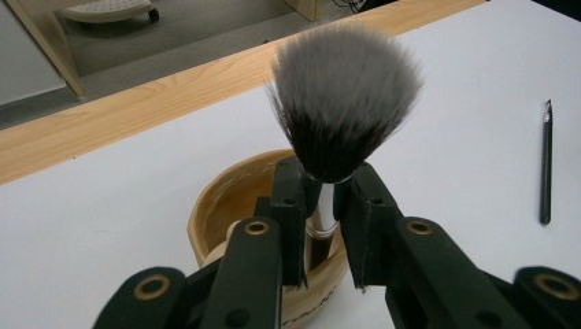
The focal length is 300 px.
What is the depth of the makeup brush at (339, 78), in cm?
7.2
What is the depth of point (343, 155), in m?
0.07
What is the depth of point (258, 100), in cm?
28.9
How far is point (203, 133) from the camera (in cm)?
26.3
